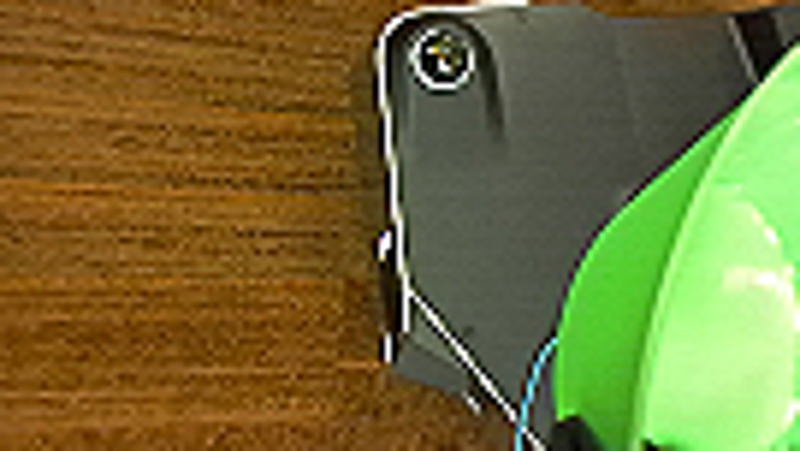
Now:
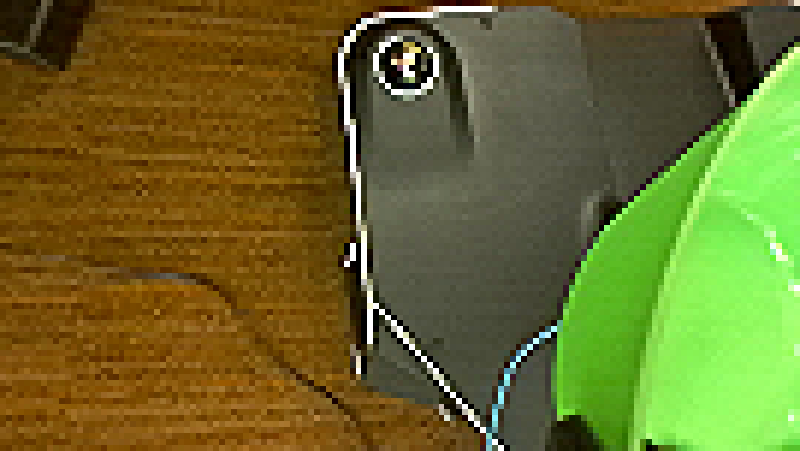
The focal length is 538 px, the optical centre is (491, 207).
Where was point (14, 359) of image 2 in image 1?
[45, 235]
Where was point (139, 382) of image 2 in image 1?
[162, 264]
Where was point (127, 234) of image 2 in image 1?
[154, 123]
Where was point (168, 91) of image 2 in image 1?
out of view
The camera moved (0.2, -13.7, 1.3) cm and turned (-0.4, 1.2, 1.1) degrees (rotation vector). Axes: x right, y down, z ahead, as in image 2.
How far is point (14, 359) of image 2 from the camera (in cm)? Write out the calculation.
Same point in image 1: (45, 235)
Lens distortion: small
Without the rotation = (45, 235) rotated by (0.4, -1.2, -1.1) degrees = (26, 241)
Shift in y = 241 - 359 = -118 px
Pixels from centre = 241 - 207 = 34 px
Depth = (focal length × move down - pixels from centre × move ahead) / shift = (538 × (-13.7) - 34 × 1.3) / (-118) = (-7370.6 - 44.2) / (-118) = -7414.8 / (-118) = 62.8 cm
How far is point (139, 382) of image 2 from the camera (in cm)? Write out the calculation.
Same point in image 1: (162, 264)
Lens distortion: small
Without the rotation = (162, 264) rotated by (0.4, -1.2, -1.1) degrees = (148, 267)
Shift in y = 267 - 382 = -115 px
Pixels from centre = 267 - 207 = 60 px
Depth = (focal length × move down - pixels from centre × move ahead) / shift = (538 × (-13.7) - 60 × 1.3) / (-115) = (-7370.6 - 78) / (-115) = -7448.6 / (-115) = 64.8 cm
